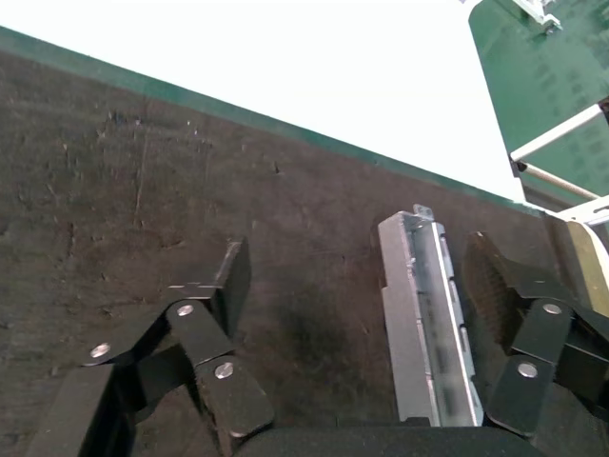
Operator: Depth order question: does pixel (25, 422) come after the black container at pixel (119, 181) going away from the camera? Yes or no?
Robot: no
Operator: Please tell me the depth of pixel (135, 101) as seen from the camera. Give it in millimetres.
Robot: That's 181 millimetres.
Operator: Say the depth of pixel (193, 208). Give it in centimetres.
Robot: It's roughly 17.6 centimetres from the lens.
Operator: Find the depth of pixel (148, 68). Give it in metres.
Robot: Depth: 0.253 metres.
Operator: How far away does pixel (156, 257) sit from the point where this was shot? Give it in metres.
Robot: Somewhere near 0.160 metres.
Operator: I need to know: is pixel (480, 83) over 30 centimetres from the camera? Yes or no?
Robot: yes
